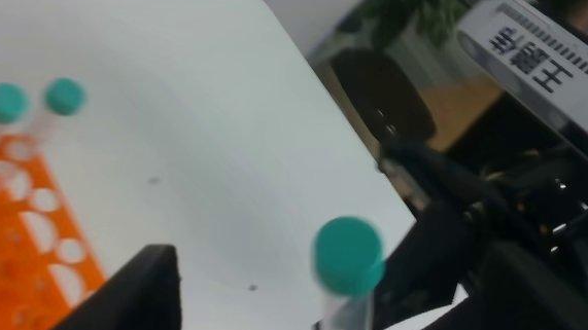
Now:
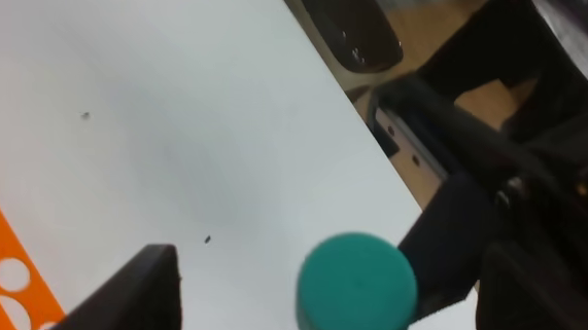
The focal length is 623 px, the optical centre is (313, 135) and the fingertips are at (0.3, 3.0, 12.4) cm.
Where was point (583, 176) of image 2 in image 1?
[521, 197]
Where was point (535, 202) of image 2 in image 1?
[495, 219]
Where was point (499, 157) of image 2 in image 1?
[466, 185]
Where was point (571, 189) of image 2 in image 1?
[514, 207]
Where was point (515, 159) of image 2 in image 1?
[478, 189]
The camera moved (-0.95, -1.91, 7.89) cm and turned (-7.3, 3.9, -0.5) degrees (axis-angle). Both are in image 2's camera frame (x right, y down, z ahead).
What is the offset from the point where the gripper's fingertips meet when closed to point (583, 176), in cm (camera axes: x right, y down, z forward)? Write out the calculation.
In image 1: (521, 197)
Lens distortion: small
Without the rotation = (521, 197) rotated by (7.3, -3.9, 0.5) degrees = (474, 119)
Disparity in x = 474 - 583 = -109 px
Pixels from centre = 474 - 313 = 161 px
Depth = (focal length * move right - pixels from centre * move ahead) / disparity = (623 * (-0.95) - 161 * 7.89) / (-109) = (-591.85 - 1270.29) / (-109) = -1862.14 / (-109) = 17.1 cm
Right of the camera = (x - centre x) * depth / focal length = (583 - 313) * 17.1 / 623 = 7.4 cm
Down from the camera = (y - centre y) * depth / focal length = (176 - 135) * 17.1 / 623 = 1.1 cm
From the fingertips = (right, down, depth) - fingertips = (7.4, 1.1, 17.1) - (0.3, 3.0, 12.4) = (7.1, -1.9, 4.7) cm
Is that point where the fingertips would close? no
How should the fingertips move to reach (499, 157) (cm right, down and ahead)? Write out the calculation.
In image 1: (466, 185)
Lens distortion: small
Without the rotation = (466, 185) rotated by (7.3, -3.9, 0.5) degrees = (421, 106)
Disparity in x = 421 - 499 = -78 px
Pixels from centre = 421 - 313 = 108 px
Depth = (focal length * move right - pixels from centre * move ahead) / disparity = (623 * (-0.95) - 108 * 7.89) / (-78) = (-591.85 - 852.12) / (-78) = -1443.97 / (-78) = 18.5 cm
Right of the camera = (x - centre x) * depth / focal length = (499 - 313) * 18.5 / 623 = 5.5 cm
Down from the camera = (y - centre y) * depth / focal length = (157 - 135) * 18.5 / 623 = 0.7 cm
From the fingertips = (right, down, depth) - fingertips = (5.5, 0.7, 18.5) - (0.3, 3.0, 12.4) = (5.2, -2.3, 6.1) cm
Is that point where the fingertips would close? no
